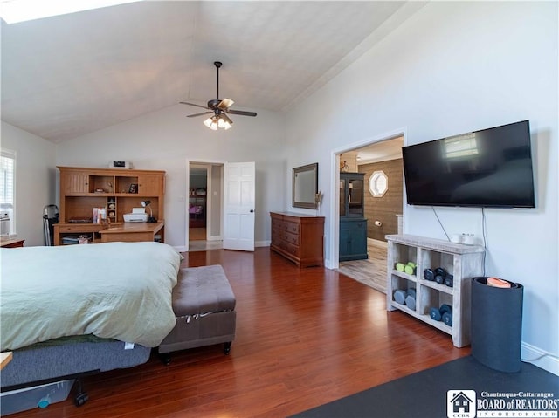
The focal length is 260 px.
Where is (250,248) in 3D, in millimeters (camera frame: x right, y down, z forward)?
(-703, 944, 6203)

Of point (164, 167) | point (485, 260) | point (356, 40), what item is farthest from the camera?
point (164, 167)

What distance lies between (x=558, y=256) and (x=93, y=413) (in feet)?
10.7

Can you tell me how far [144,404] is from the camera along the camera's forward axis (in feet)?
5.16

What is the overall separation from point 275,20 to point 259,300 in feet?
11.4

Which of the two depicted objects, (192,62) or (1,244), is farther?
(192,62)

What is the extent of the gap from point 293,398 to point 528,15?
335 cm

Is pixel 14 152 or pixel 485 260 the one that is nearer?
pixel 485 260

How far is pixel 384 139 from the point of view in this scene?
11.6 feet

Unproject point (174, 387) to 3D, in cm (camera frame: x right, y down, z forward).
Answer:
(-70, 119, 172)

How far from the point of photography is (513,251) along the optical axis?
214 centimetres

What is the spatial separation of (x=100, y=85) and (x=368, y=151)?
19.4 ft

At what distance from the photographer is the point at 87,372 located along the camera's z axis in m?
1.60

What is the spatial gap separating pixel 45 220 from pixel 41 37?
3.58 metres

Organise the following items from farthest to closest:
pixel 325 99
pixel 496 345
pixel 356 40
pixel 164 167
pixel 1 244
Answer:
pixel 164 167 → pixel 325 99 → pixel 356 40 → pixel 1 244 → pixel 496 345

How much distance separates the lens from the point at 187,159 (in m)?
6.10

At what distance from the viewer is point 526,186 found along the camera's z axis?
1952 mm

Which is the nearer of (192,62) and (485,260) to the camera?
(485,260)

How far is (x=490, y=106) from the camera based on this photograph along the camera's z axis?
230 cm

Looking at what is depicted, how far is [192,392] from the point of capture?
5.50 ft

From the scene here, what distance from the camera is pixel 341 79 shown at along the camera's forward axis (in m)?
4.49

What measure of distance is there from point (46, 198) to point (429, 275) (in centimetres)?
639

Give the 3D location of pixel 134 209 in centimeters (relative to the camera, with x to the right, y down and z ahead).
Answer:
(-299, 2, 534)
